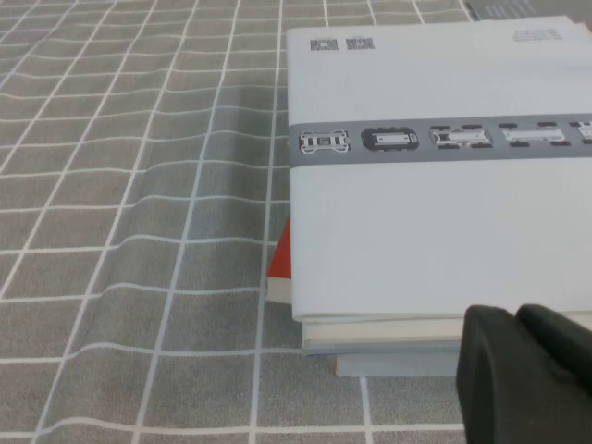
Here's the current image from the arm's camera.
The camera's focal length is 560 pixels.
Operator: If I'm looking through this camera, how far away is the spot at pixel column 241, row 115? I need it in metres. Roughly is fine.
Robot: 0.44 m.
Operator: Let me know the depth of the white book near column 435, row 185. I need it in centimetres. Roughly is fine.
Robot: 27 cm.
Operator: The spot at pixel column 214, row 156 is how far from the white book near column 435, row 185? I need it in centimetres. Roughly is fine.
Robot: 18 cm.
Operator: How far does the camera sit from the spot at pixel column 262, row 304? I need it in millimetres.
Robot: 291 mm.
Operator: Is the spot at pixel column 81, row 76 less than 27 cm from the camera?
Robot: No.
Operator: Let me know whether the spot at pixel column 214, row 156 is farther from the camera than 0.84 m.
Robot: No.
